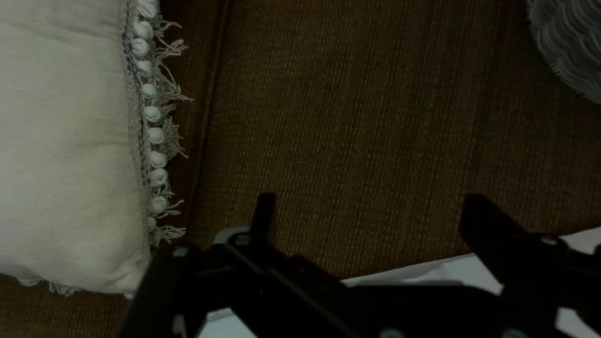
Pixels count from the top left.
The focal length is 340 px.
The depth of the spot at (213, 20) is 34.0 centimeters.
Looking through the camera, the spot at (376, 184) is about 28.9 centimeters away.
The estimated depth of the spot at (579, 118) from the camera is 26.8 centimeters.
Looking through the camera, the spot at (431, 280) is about 26.4 centimeters away.
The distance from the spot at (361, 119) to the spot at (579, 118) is 16.7 centimeters.
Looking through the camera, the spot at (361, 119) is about 29.9 centimeters away.
